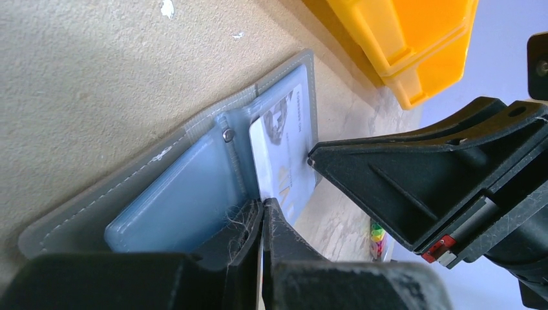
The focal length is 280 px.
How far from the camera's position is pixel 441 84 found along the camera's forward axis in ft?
0.987

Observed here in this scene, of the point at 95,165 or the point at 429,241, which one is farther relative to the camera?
the point at 429,241

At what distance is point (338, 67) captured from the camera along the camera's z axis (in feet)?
0.726

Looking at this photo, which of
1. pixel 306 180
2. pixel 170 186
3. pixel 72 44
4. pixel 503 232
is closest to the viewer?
pixel 72 44

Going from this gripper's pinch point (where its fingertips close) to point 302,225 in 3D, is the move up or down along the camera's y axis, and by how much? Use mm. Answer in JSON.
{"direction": "down", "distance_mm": 28}

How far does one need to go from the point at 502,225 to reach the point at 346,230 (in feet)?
0.592

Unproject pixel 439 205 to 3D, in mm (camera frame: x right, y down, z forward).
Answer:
(90, 27, 155)

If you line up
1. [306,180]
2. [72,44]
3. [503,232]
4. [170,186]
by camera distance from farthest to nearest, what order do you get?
[306,180] > [503,232] > [170,186] > [72,44]

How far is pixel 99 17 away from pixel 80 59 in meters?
0.014

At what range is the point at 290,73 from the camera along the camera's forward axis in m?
0.159

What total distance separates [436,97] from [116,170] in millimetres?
686

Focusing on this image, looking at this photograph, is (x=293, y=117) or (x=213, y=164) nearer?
(x=213, y=164)

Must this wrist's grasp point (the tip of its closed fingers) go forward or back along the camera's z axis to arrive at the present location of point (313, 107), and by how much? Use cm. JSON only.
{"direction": "forward", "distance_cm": 4.2}

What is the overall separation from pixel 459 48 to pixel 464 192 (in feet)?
0.696

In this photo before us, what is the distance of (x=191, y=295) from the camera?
0.114 feet

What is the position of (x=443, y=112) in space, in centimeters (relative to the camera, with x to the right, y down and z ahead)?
(36.8, -10.1, 61.2)

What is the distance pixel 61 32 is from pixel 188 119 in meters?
0.048

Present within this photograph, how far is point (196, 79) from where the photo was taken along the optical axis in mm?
113

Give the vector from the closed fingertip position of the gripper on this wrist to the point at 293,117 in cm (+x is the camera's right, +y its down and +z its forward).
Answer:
(1.7, -4.8, 1.3)

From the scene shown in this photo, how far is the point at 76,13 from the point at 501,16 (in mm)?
769

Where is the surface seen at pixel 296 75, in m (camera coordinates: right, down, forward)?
(0.010, -0.047, 0.159)

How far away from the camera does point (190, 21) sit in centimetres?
10.7

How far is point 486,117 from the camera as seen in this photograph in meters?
0.167

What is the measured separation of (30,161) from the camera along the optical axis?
0.074 metres

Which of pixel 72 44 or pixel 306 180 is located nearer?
pixel 72 44

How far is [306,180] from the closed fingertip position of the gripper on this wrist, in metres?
0.056

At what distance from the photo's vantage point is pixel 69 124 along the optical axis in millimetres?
80
